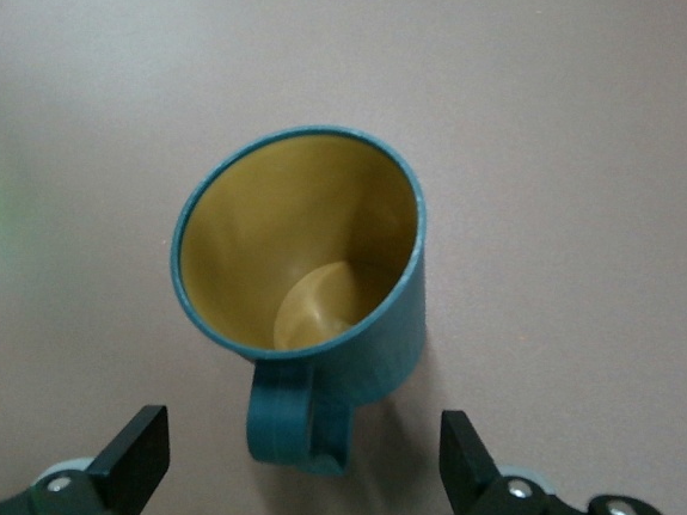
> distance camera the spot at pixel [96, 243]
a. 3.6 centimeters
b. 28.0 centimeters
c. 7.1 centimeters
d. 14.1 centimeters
b
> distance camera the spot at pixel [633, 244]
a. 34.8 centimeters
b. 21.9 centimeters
b
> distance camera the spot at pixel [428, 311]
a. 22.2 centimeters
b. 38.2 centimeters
a
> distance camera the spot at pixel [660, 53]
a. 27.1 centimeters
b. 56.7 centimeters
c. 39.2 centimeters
a
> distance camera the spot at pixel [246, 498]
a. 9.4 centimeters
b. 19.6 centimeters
b
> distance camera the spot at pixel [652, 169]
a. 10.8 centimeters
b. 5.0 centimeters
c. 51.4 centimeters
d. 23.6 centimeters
d
